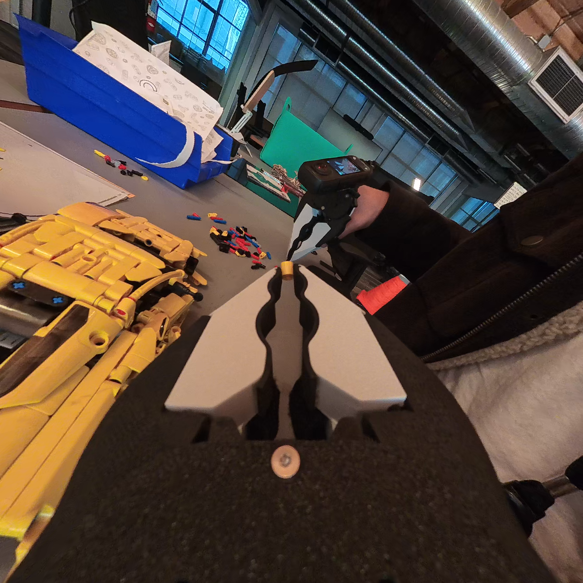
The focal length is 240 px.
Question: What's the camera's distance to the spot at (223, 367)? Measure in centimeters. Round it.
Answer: 7 centimeters

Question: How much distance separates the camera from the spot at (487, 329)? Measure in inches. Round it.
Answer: 9 inches

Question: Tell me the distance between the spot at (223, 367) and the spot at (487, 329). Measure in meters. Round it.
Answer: 0.27 meters

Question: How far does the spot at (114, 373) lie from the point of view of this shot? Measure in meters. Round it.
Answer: 0.13 meters

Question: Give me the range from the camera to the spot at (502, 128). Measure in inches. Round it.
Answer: 173 inches

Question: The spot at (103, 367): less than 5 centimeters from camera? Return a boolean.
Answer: false

